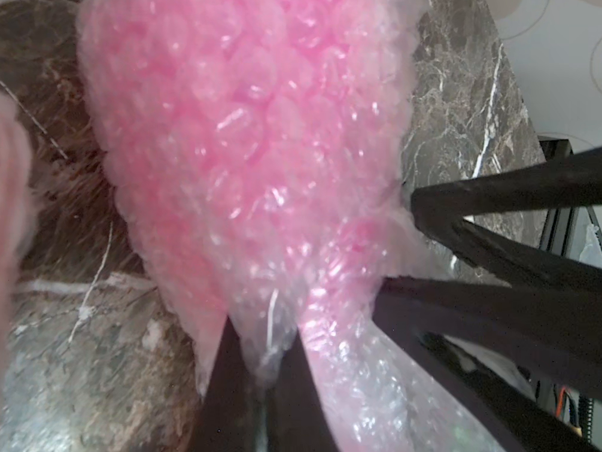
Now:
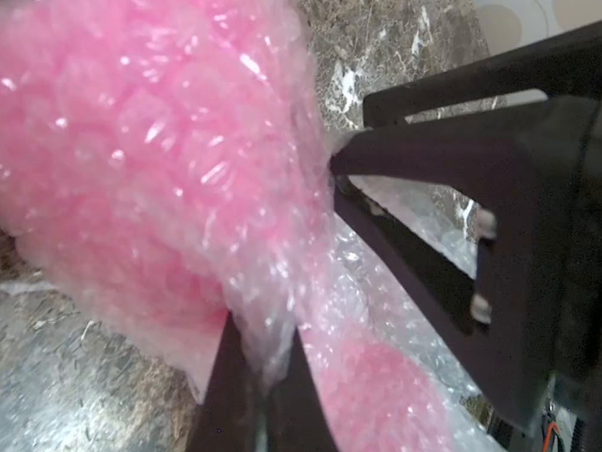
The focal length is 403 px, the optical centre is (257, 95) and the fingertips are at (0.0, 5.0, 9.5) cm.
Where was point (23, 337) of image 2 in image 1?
[6, 344]
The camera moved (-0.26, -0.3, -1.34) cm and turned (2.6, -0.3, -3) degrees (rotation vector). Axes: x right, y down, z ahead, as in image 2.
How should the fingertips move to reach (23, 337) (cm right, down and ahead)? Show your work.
In image 1: (6, 344)
Lens distortion: small
Without the rotation = (6, 344) rotated by (-2.6, 0.3, 3) degrees = (-12, 355)
Disparity in x = -12 − 23 = -35 px
Pixels from centre = -12 − 257 = -269 px
Depth = (focal length × move right − pixels from centre × move ahead) / disparity = (403 × (-0.26) − (-269) × (-1.34)) / (-35) = (-104.78 − 360.46) / (-35) = -465.24 / (-35) = 13.3 cm
Right of the camera ≈ -7.7 cm
Down from the camera ≈ 7.5 cm
From the fingertips = (right, down, depth) − fingertips = (-7.7, 7.5, 13.3) − (0.0, 5.0, 9.5) = (-7.7, 2.5, 3.8) cm
Between the fingers? no
